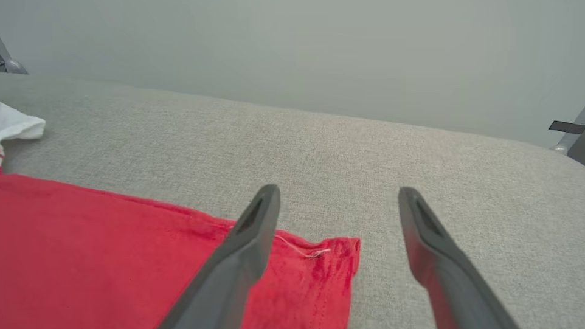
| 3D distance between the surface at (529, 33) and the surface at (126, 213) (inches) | 22.6 |
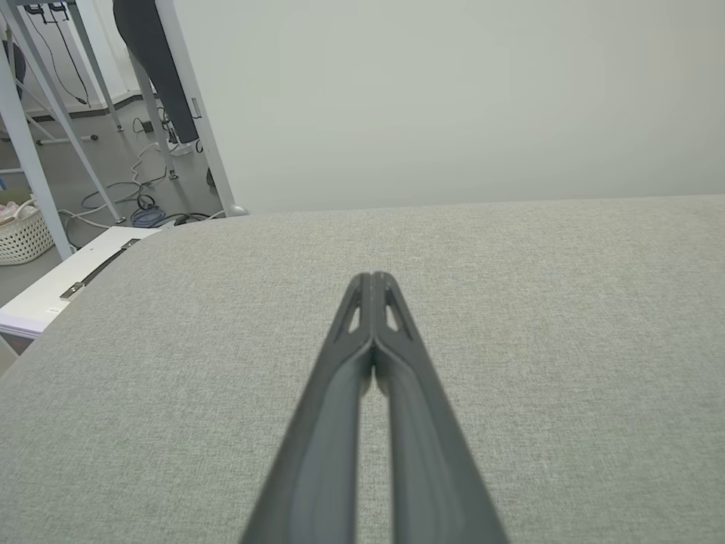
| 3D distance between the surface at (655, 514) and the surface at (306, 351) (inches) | 9.0 |
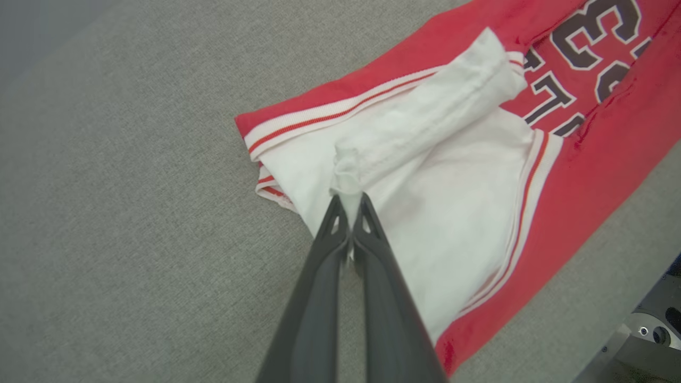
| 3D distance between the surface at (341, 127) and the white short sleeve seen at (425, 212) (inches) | 2.9 |
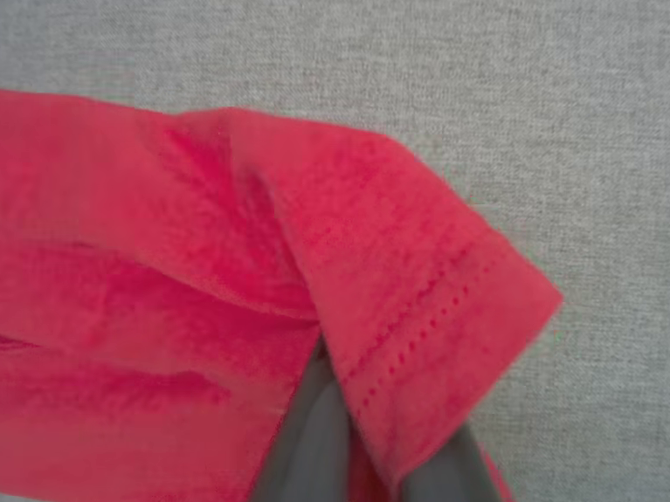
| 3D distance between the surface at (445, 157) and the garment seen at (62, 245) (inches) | 5.3 |
